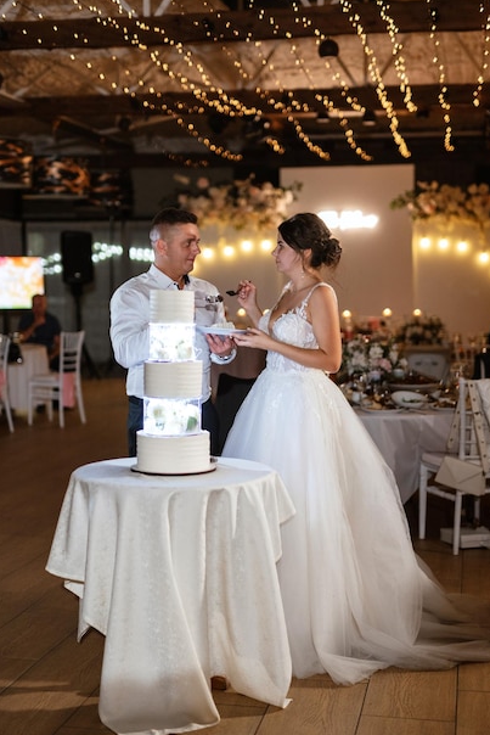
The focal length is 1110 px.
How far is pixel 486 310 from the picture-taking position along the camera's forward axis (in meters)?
16.5

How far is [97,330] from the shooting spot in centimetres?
1980

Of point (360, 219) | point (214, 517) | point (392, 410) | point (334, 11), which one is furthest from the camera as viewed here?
point (360, 219)

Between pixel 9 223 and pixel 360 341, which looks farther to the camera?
pixel 9 223

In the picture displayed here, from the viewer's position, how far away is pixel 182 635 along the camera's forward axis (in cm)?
352

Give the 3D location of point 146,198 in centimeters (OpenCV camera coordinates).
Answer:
(-174, -298, 1956)

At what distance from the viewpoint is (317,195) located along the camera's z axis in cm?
1590

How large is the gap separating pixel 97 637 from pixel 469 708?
5.34ft

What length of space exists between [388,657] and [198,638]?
3.13 feet

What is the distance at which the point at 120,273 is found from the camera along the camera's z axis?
19752mm

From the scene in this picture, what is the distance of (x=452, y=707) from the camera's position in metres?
3.83

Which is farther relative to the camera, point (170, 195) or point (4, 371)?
point (170, 195)

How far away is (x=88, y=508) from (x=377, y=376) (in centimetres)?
374

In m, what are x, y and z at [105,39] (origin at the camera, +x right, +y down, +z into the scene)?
(-1.30, -3.04, 10.26)

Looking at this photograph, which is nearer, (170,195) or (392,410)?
(392,410)

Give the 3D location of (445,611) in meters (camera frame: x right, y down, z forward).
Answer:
(0.86, 1.04, 4.74)

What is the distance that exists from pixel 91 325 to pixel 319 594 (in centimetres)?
1601

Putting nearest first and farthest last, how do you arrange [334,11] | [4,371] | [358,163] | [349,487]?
[349,487] → [334,11] → [4,371] → [358,163]

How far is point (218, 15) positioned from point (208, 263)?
6898mm

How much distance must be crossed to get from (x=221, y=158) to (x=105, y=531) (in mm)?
15832

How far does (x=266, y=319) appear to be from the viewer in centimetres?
473

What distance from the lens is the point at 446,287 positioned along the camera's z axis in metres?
16.5

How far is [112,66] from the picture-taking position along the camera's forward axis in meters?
13.5
